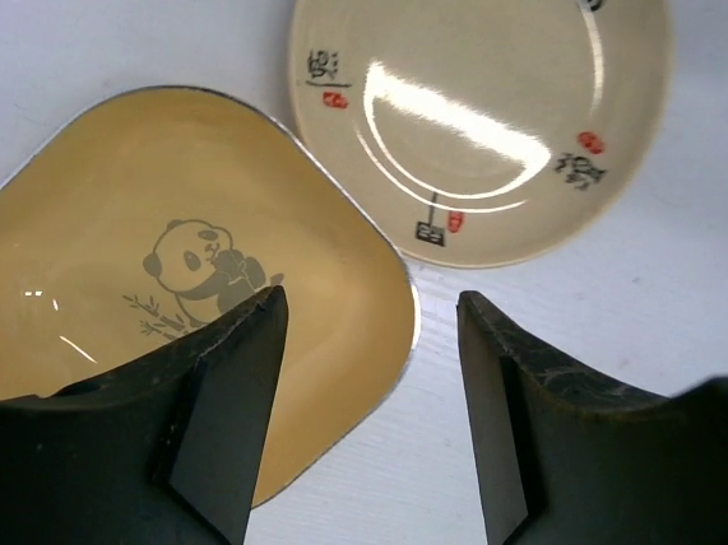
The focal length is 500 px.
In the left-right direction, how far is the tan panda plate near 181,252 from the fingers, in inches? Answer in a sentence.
The side offset from the fingertips to the tan panda plate near 181,252 works out to 2.9 in to the left.
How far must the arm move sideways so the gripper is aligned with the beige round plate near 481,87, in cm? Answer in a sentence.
The side-to-side move that centers the gripper on the beige round plate near 481,87 is 4.2 cm to the right.
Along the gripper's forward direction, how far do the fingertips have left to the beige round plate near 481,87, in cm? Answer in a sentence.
Along the tool axis, the beige round plate near 481,87 sits beyond the tool tip by 9.4 cm.
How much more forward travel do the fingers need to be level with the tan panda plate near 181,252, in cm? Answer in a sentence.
In the pointing direction, the distance still to close between the jaws and the tan panda plate near 181,252 is 3.7 cm.
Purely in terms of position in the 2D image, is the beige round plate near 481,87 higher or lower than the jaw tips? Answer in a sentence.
The beige round plate near 481,87 is higher in the 2D image.
